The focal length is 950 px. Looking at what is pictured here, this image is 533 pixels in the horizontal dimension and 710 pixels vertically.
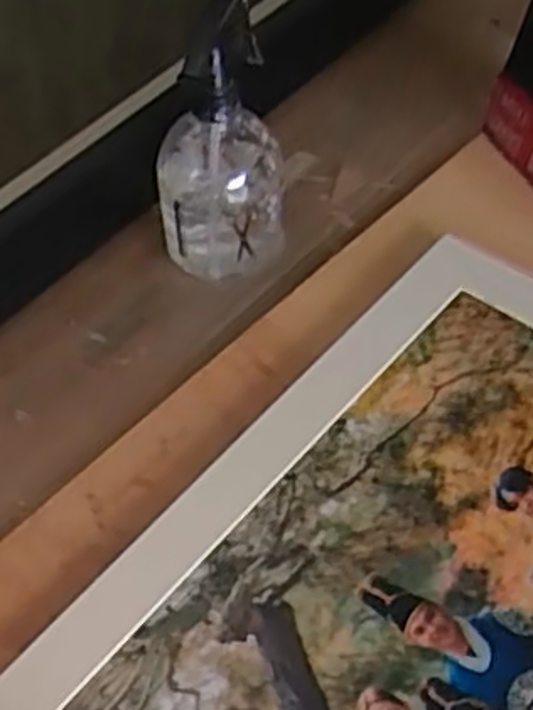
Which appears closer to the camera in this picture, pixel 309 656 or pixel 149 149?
pixel 309 656

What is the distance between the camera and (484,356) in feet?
2.068

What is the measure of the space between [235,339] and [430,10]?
0.516m

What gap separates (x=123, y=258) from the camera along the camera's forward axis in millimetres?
704

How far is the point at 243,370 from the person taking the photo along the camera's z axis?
630 mm

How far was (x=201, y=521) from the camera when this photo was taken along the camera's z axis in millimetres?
547

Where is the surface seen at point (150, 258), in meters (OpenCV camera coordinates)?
(-0.084, -0.068, 0.707)

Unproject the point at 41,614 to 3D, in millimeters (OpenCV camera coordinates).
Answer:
(-126, 144, 512)

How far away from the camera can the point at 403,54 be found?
93.3 cm

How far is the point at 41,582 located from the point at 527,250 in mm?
413

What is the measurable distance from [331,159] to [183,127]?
164 millimetres

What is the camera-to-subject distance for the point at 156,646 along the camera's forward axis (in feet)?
1.628

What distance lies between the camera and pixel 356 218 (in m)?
0.732

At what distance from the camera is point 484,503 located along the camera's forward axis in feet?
1.827

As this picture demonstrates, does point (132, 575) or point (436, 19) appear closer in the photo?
point (132, 575)

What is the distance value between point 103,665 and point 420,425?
0.243 m

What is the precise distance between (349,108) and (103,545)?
45.6 centimetres

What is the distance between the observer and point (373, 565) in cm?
53.1

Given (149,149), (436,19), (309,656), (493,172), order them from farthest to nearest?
(436,19) > (493,172) > (149,149) > (309,656)

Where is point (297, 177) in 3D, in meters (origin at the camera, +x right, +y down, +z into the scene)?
(0.024, -0.134, 0.763)

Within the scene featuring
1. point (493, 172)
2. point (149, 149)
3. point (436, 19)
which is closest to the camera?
point (149, 149)

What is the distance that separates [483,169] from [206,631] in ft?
1.434
